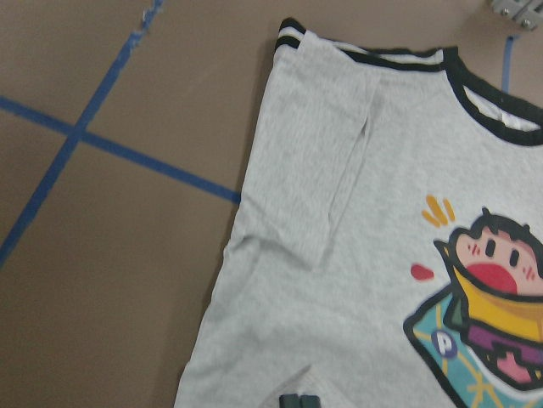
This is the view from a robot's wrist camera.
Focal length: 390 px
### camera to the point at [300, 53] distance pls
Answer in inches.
It's roughly 14.8 in from the lens.

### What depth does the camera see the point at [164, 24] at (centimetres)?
Maybe 36.9 cm.

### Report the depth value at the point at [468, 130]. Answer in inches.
I'd say 16.6 in.

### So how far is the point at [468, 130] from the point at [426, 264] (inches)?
My estimate is 6.4 in.

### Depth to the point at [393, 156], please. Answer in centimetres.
Approximately 38.3 cm.

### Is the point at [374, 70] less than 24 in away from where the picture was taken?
yes

